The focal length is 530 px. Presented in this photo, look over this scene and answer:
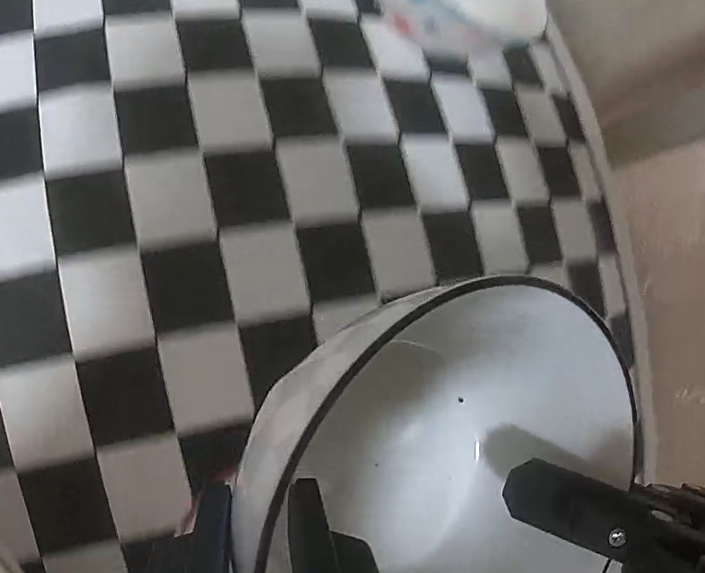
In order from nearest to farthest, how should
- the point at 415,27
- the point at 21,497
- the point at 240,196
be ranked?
the point at 21,497 < the point at 240,196 < the point at 415,27

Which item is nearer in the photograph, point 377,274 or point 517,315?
point 517,315

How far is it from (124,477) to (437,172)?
0.238 m

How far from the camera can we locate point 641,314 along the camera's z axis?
38.8cm

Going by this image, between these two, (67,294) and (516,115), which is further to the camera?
(516,115)

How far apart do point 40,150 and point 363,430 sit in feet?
0.634

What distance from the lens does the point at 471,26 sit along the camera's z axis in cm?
26.0

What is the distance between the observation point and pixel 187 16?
25.0 cm

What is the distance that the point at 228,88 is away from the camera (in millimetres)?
254

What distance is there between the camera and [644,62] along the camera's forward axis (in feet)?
1.253

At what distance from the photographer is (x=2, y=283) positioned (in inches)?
7.57

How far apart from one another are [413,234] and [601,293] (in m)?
0.176

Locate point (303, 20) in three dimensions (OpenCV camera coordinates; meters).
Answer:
(-0.022, -0.159, 0.281)

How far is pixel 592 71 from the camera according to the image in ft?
1.405

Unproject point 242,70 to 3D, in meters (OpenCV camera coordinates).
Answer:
(-0.054, -0.117, 0.259)

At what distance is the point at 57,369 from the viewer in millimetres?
198

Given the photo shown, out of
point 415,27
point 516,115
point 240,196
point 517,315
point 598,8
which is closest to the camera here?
point 517,315

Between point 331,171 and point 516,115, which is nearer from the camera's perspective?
point 331,171

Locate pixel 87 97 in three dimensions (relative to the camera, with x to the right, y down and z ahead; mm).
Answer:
(-124, -97, 221)

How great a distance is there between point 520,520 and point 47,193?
0.760 ft

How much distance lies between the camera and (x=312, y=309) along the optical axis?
256mm

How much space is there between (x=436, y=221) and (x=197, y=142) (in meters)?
0.139

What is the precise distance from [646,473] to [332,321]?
1.036 ft
